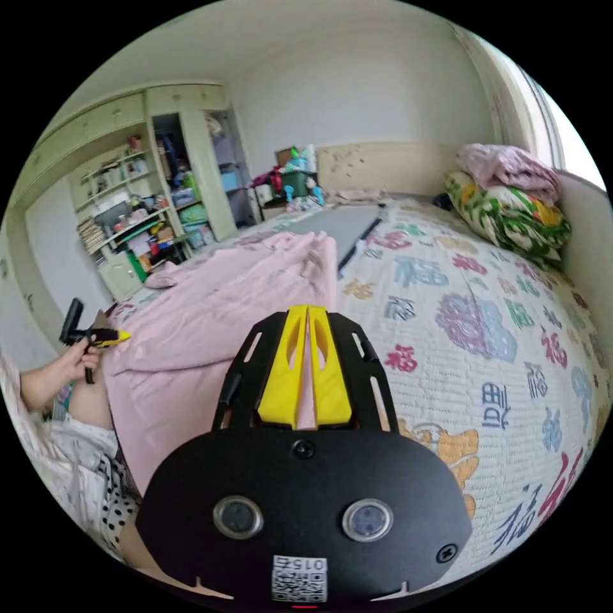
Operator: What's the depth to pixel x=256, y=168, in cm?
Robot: 305.7
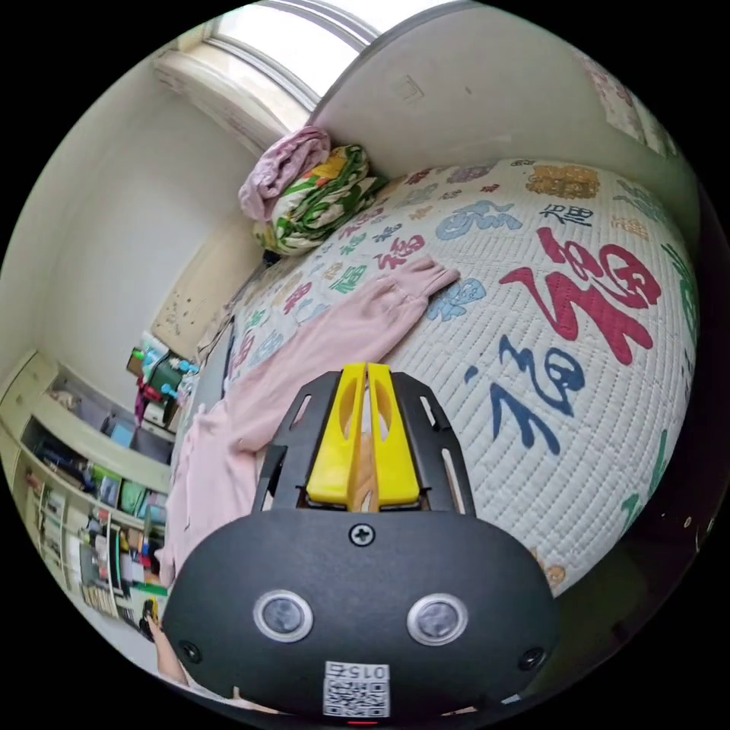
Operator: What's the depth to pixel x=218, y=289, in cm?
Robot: 243.8
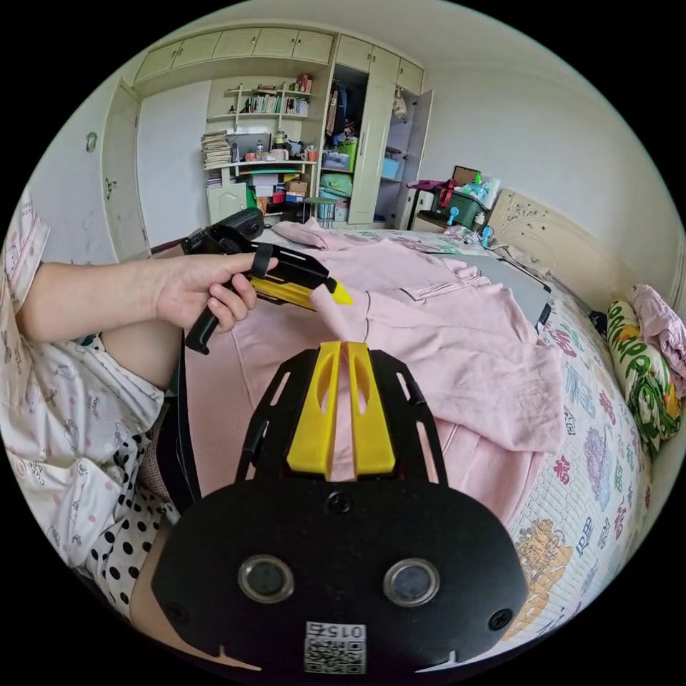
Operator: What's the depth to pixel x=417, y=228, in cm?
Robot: 262.7
